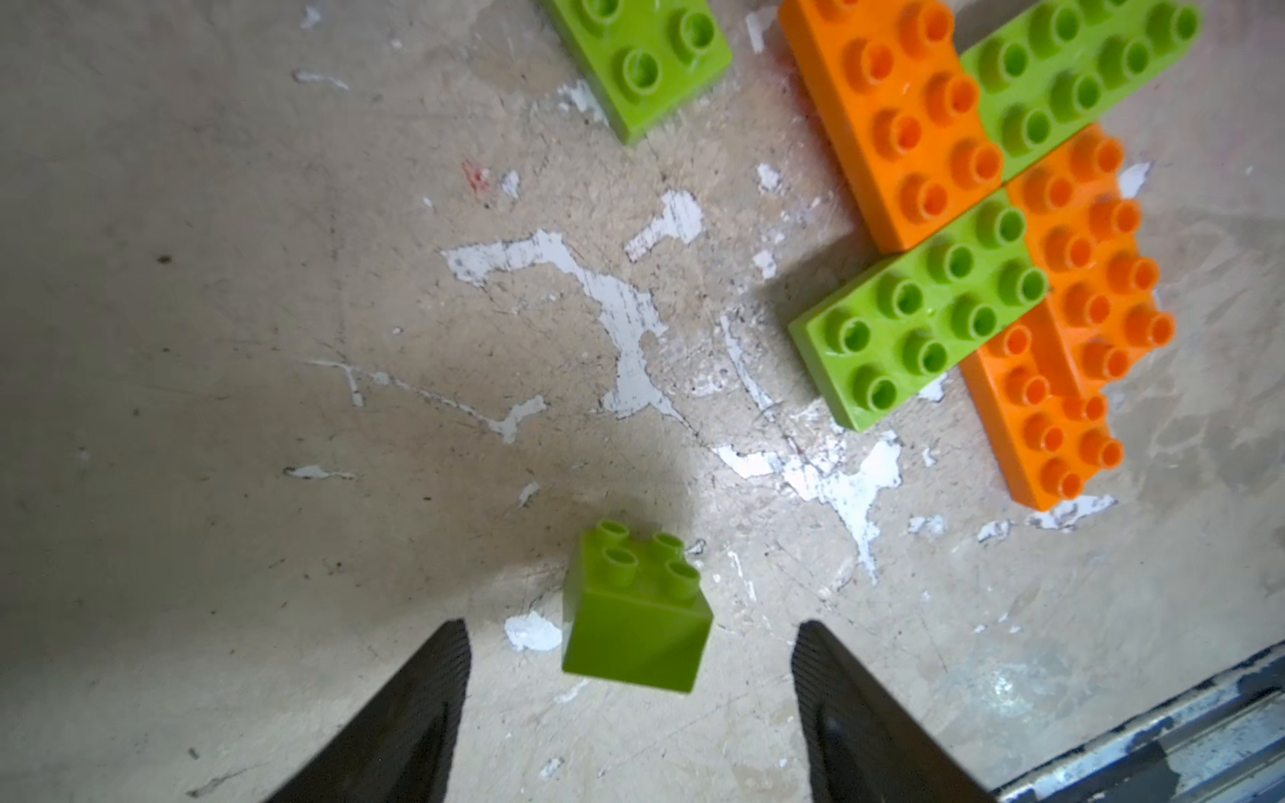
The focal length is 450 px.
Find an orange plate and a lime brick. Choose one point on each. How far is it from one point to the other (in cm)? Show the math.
Orange plate: at (894, 93), depth ≈ 10.9 cm
Lime brick: at (917, 313), depth ≈ 11.4 cm
Gap in the image plane ≈ 5.0 cm
Depth gap = 11.4 - 10.9 = 0.5 cm
Distance = sqrt(gap in the image plane^2 + depth gap^2) = sqrt(5.0^2 + 0.5^2) = 5.0 cm
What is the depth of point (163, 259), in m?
0.105
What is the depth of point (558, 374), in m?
0.123
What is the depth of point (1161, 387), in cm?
15.8
